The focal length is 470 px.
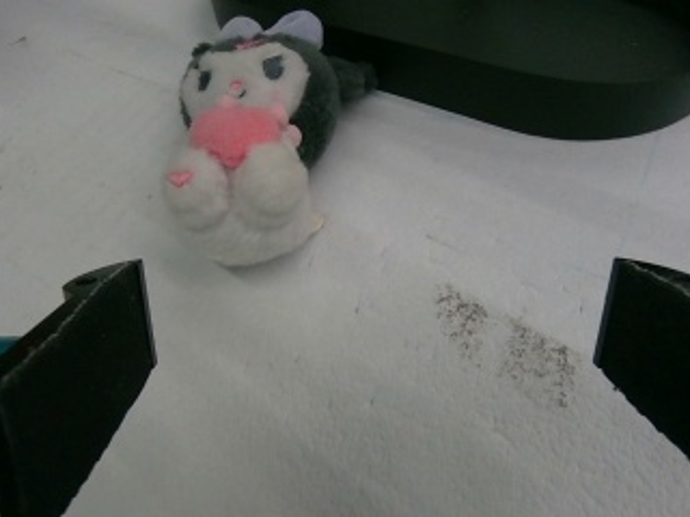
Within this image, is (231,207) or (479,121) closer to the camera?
(231,207)

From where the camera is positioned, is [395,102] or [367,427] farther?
[395,102]

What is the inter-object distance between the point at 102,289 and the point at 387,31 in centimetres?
24.9

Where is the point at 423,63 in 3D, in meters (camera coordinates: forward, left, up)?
(0.217, -0.036, 0.090)

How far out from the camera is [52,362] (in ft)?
0.20

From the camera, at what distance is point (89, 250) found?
0.631ft

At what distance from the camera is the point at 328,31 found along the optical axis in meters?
0.23

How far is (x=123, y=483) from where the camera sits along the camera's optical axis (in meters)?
0.14

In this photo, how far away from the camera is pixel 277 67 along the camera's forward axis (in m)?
0.17

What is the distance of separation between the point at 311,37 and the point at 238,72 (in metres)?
0.04

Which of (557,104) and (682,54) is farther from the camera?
(682,54)

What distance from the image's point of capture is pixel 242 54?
6.91 inches

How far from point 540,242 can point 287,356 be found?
10.4 centimetres

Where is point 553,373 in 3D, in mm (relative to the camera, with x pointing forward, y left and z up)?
(152, -66, -37)

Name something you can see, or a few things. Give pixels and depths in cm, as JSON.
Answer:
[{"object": "tray", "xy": [557, 65], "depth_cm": 24.4}, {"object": "plush toy", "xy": [249, 138], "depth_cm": 14.9}]

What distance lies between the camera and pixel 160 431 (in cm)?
14.7

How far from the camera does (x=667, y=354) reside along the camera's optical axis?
0.264ft

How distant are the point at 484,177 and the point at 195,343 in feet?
0.45
